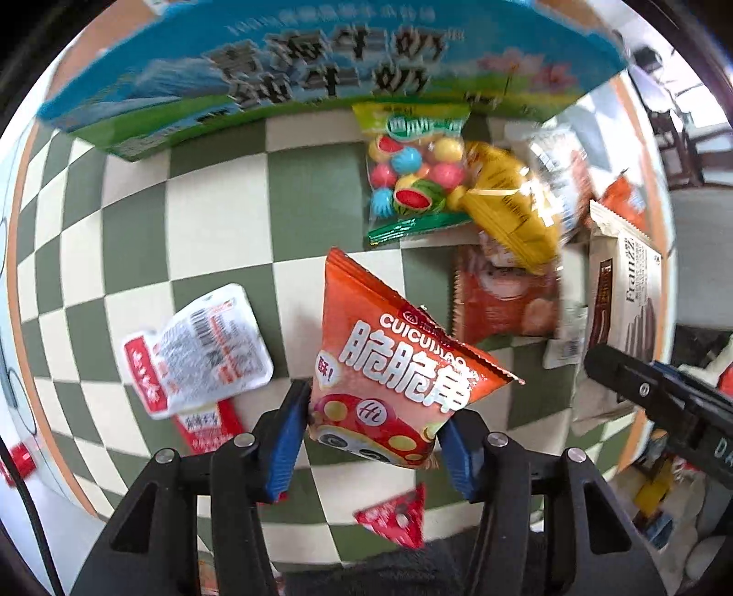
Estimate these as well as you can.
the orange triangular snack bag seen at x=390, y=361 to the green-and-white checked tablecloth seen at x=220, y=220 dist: 0.131m
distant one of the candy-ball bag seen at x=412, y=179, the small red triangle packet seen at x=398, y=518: the small red triangle packet
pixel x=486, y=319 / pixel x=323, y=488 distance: 0.161m
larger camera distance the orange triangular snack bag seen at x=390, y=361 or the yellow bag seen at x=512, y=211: the yellow bag
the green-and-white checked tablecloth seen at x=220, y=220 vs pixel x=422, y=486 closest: the green-and-white checked tablecloth seen at x=220, y=220
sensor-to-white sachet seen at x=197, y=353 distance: 0.151m
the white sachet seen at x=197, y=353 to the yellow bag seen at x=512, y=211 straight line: 0.198m
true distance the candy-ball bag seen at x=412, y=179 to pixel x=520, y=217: 0.062m
